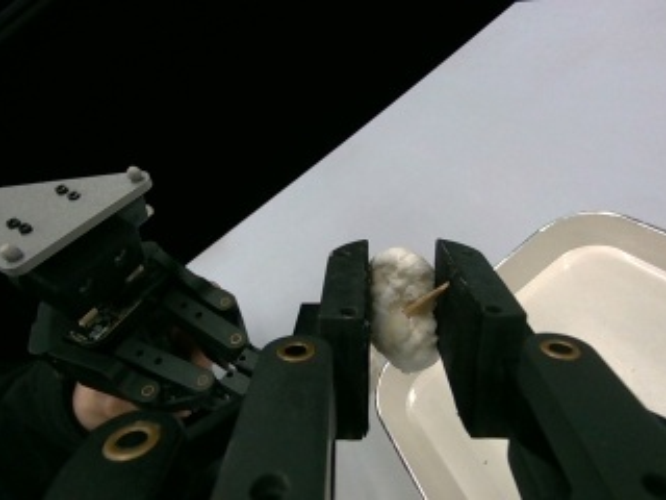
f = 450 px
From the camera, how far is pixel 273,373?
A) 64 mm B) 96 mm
A
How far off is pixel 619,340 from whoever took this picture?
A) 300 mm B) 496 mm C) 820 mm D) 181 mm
D
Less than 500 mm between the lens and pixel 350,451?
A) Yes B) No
A
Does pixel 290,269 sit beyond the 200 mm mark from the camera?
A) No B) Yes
B
